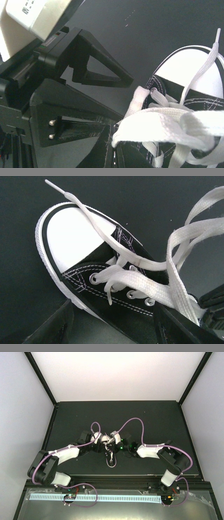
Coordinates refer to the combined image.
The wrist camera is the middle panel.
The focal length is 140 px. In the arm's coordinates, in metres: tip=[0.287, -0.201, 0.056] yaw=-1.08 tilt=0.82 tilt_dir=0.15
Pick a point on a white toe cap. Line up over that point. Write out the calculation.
White toe cap: pixel (73, 236)
Spot straight below the gripper: (105, 308)
Offset right in the picture ~ -0.030 m
Offset up in the picture ~ 0.056 m
Picture right, in the arm's axes = (cos(yaw), sin(yaw)) = (cos(-1.08), sin(-1.08)) = (0.471, -0.882)
Picture up, in the arm's axes = (-sin(yaw), cos(yaw)) = (0.882, 0.471)
Move = offset right * picture right + offset up * picture up = -0.030 * (0.471, -0.882) + 0.056 * (0.882, 0.471) = (0.035, 0.053) m
Goal = tip + move = (0.287, -0.201) + (0.035, 0.053) = (0.322, -0.148) m
Distance to move = sqrt(0.035**2 + 0.053**2) = 0.064 m
Lined up to begin with (within 0.02 m)? 0.064 >= 0.02, so no
